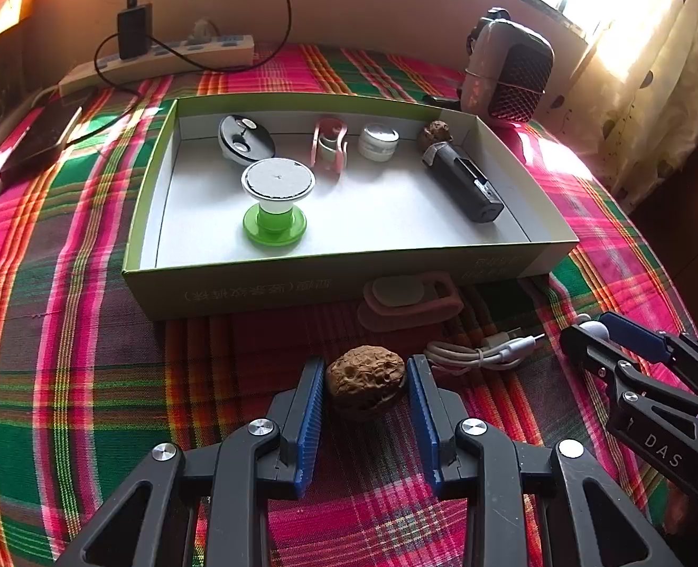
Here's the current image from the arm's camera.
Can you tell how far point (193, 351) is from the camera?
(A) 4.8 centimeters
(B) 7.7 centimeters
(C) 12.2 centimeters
(C) 12.2 centimeters
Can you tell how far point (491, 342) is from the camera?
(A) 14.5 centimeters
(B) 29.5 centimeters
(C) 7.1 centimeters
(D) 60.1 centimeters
(A) 14.5 centimeters
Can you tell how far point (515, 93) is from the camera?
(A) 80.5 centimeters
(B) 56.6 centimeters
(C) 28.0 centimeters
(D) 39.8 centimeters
(C) 28.0 centimeters
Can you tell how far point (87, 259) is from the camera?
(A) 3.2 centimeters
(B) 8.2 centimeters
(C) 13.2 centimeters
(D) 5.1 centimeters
(C) 13.2 centimeters
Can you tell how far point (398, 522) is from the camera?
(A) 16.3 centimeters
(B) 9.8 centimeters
(B) 9.8 centimeters
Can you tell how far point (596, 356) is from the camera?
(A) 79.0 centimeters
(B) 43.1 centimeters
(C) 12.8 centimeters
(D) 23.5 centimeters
(C) 12.8 centimeters
